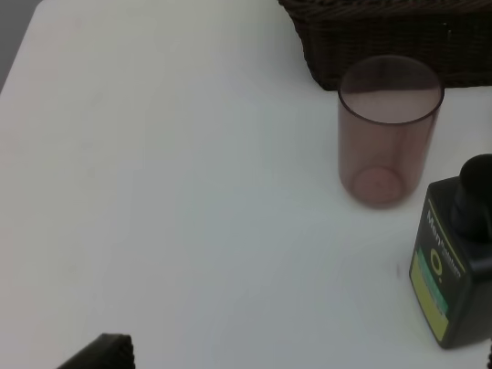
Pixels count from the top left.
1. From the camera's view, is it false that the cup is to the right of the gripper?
No.
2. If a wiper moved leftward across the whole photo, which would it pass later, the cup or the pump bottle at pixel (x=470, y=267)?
The cup.
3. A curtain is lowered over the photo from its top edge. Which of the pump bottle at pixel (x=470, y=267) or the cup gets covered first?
The cup.
